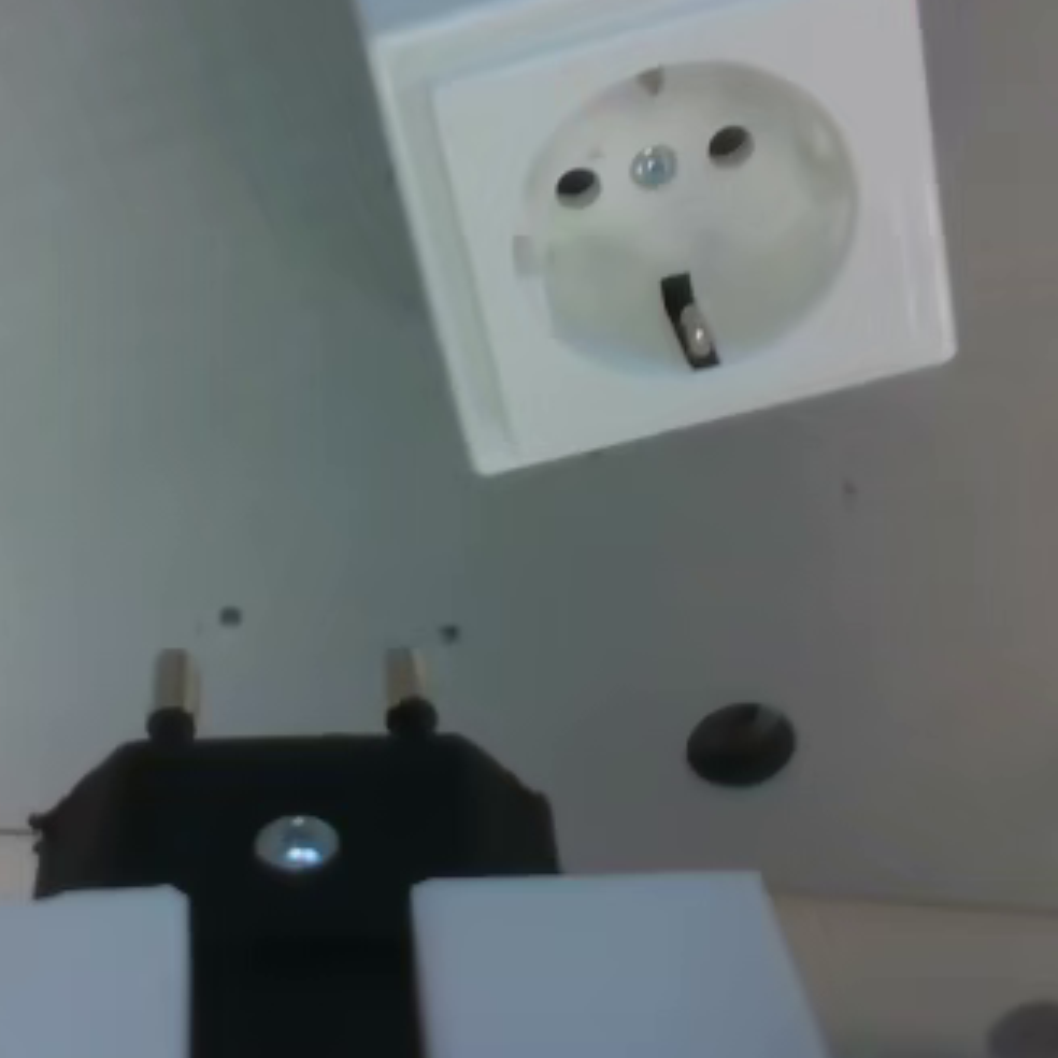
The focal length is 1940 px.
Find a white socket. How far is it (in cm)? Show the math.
Location: (643, 43)
Opposite edges: (401, 192), (921, 62)
Span in pixels = sqrt((921 - 401)^2 + (192 - 62)^2) = 536 px
Real span: about 6.0 cm
Distance from the camera = focal length * real span / span in pixels = 1940 * 6.0 / 536 = 21.7 cm
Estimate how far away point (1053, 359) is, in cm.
29.6
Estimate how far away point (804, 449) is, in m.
0.303
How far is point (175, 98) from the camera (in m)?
0.274
